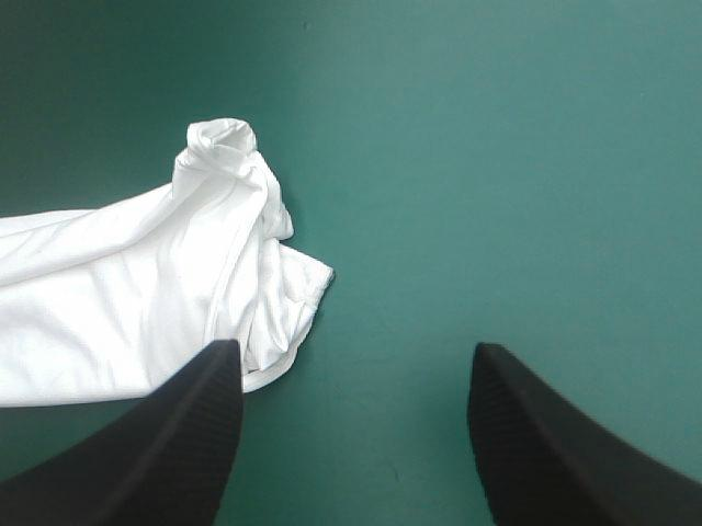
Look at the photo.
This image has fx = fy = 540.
Q: The surface at 536,343 vs the shirt at 132,295, which is nearer the lens? Reply in plain English.
A: Looks like the surface at 536,343.
Q: What is the depth value of the small knot at 226,144? Round it. Reply in plain English.
A: Its depth is about 14 inches.
Q: Is the surface at 234,505 out past 9 inches from the camera? True or false?
A: True.
Q: Depth estimate for the surface at 329,387, please. Round it. Reply in plain English.
A: Around 14 inches.
